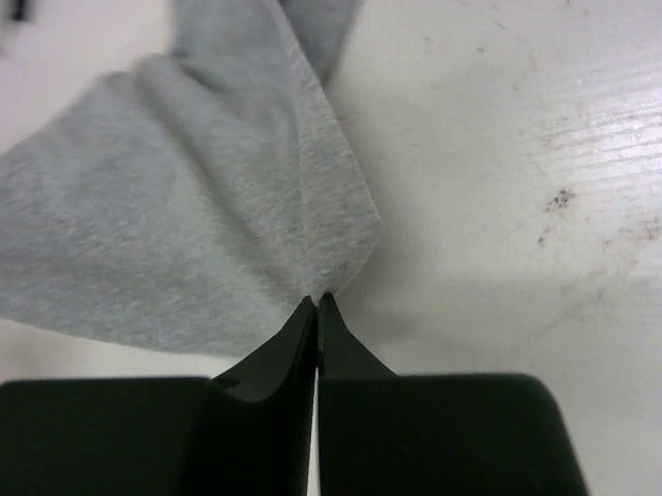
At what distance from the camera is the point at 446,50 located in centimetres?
18.8

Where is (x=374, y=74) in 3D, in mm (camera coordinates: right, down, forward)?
(22, -91, 209)

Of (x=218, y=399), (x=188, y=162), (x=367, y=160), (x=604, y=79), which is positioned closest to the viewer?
(x=218, y=399)

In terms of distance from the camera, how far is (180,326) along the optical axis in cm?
26.8

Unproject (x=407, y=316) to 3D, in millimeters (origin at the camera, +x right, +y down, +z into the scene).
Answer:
(37, 33, 206)

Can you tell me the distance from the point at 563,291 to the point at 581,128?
0.066 meters

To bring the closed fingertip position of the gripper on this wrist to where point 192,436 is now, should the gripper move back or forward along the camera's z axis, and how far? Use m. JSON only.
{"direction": "back", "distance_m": 0.118}

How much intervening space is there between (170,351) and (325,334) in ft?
0.691

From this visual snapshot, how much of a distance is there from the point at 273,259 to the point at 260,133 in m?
0.077

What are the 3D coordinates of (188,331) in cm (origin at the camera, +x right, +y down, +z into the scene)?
(-9.4, 5.2, 26.6)

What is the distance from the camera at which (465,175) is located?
7.33 inches

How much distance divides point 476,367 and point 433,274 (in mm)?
47

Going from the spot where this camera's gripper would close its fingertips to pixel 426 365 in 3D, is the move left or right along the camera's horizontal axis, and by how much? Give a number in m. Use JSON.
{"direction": "right", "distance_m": 0.051}

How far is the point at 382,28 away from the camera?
0.205 meters

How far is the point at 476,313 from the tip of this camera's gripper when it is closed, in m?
0.081

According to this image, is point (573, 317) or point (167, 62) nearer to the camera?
point (573, 317)

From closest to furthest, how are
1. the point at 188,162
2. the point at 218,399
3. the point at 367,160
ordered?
1. the point at 218,399
2. the point at 367,160
3. the point at 188,162

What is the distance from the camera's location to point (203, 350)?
0.875 ft

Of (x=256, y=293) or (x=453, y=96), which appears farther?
(x=256, y=293)

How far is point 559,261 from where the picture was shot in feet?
0.549

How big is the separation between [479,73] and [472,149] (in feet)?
0.110

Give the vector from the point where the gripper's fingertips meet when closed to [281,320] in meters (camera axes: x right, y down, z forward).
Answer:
(-0.024, 0.021, 0.086)

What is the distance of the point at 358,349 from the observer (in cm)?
9.4

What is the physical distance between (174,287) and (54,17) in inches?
13.11

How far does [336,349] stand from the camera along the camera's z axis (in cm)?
9.4

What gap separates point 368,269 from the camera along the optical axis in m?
0.216

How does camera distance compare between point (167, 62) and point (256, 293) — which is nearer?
point (256, 293)
